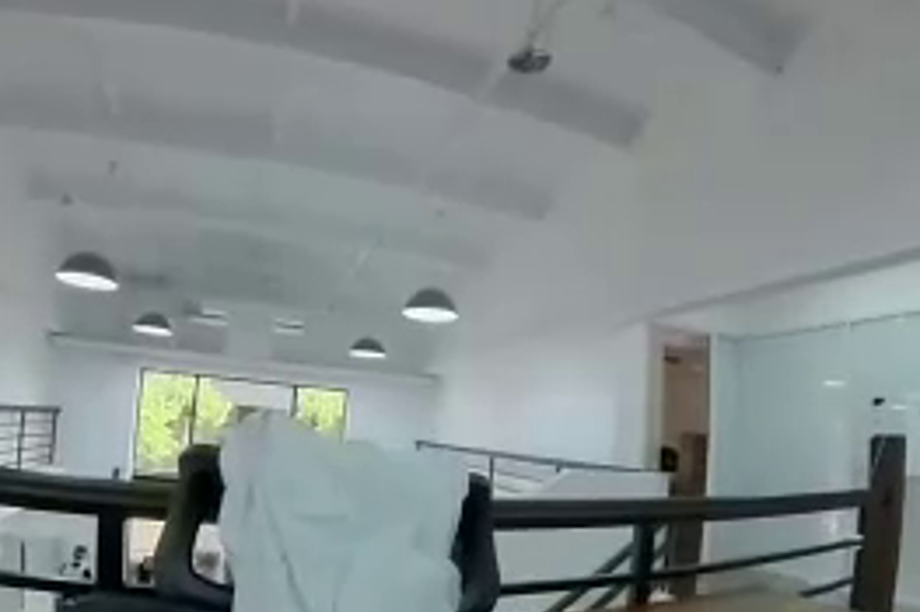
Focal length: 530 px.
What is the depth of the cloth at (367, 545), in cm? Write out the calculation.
Actual span ~ 15.9 cm
Edges: (225, 545), (453, 545)
Apparent span = 453 - 225 = 228 px
Distance = focal length * actual span / apparent span = 530 * 15.9 / 228 = 37.0 cm
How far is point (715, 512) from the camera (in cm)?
165.0
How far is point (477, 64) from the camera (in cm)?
343.1
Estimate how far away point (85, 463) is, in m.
5.96
